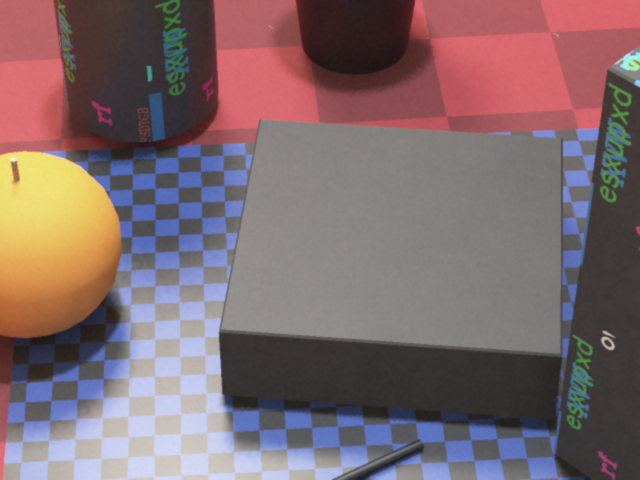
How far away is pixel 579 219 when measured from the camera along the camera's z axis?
74.6cm

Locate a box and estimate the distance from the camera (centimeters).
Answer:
[398, 270], 67.3 centimeters

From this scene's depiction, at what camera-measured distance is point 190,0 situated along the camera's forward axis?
2.410ft

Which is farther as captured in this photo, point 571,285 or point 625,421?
point 571,285

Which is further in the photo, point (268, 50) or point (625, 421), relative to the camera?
point (268, 50)

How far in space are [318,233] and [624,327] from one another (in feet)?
0.475

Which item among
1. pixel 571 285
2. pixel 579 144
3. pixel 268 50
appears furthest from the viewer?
pixel 268 50

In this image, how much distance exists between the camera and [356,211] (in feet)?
2.284

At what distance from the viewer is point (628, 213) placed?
55.8cm

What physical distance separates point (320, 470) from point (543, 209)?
0.137 meters

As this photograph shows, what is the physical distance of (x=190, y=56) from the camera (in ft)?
2.470

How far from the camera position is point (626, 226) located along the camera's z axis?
56.1cm

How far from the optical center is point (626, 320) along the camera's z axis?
58.5 cm

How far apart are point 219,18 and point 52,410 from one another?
0.820 ft

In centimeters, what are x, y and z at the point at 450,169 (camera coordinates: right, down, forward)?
(5.2, -2.8, 71.4)

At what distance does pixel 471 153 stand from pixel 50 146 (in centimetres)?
18.8

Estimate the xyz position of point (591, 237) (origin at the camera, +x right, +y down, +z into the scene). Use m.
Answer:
(0.087, -0.001, 0.576)

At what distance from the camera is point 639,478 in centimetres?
62.5
